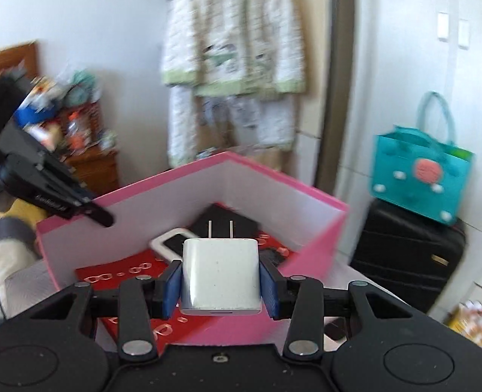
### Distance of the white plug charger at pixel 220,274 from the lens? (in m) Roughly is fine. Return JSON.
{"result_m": 0.13}

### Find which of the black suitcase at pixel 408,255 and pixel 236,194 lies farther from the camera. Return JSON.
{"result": "black suitcase at pixel 408,255"}

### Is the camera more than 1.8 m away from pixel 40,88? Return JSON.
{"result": false}

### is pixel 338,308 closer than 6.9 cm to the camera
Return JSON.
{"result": false}

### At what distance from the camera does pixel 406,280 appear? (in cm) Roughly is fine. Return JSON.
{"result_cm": 75}

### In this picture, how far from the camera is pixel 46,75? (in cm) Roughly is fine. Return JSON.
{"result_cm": 105}

